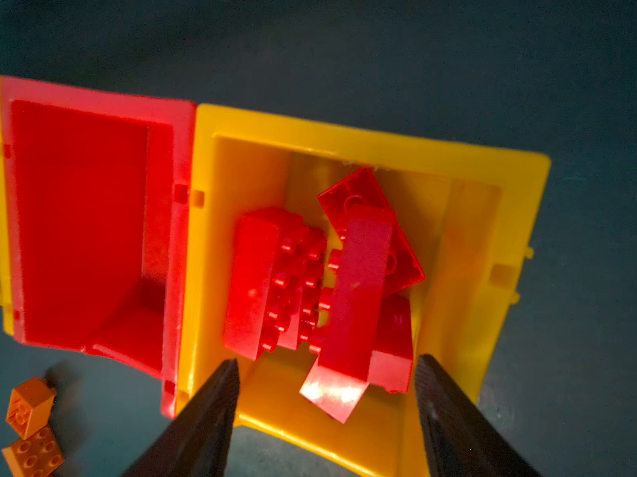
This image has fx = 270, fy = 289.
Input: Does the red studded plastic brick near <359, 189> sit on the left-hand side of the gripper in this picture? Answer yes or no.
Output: No.
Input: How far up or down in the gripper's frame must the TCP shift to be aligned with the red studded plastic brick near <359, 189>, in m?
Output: 0.037 up
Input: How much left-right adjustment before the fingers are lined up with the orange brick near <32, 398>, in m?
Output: 0.290 left
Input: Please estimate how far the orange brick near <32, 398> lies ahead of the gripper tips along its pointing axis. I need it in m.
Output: 0.111
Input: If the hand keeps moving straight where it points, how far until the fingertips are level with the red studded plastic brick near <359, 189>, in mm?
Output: 74
